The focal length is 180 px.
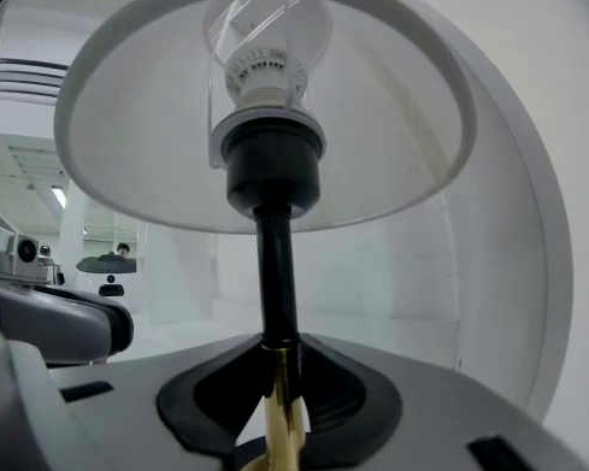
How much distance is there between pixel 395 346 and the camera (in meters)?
0.243

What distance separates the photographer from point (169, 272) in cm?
48.2

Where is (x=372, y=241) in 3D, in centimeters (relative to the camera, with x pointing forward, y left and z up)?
(30.7, -13.7, -1.0)

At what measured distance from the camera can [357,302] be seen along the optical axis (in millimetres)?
304

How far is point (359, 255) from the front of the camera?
0.317m

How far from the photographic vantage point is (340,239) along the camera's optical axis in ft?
1.133

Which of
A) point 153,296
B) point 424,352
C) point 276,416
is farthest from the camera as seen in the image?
point 153,296

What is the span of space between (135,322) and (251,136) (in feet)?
2.551

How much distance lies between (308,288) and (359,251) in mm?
130

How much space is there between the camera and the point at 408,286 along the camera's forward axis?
257mm

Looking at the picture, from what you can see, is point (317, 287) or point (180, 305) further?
point (180, 305)

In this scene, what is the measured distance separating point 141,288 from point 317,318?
2.328ft

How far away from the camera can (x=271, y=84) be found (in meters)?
0.097

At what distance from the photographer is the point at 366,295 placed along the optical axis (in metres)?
0.297

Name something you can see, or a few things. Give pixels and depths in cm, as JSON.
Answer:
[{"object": "black stem", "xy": [275, 268], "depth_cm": 9.0}]

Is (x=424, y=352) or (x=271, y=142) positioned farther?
(x=424, y=352)

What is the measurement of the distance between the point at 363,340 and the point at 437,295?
141 mm

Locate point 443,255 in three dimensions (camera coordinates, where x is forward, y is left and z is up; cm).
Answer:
(23.2, -22.5, -2.8)
